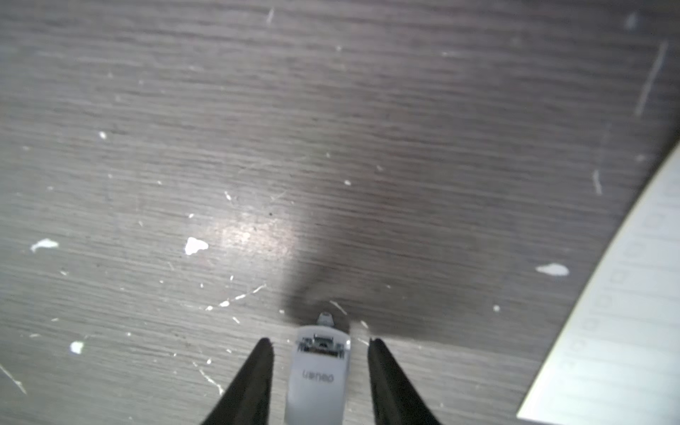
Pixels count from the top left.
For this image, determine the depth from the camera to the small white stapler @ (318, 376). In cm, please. 8.4
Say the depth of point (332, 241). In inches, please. 3.5
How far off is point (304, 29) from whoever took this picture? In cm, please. 6.7
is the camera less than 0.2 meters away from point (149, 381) Yes.
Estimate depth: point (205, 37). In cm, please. 7.0
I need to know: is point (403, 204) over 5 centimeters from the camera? Yes.
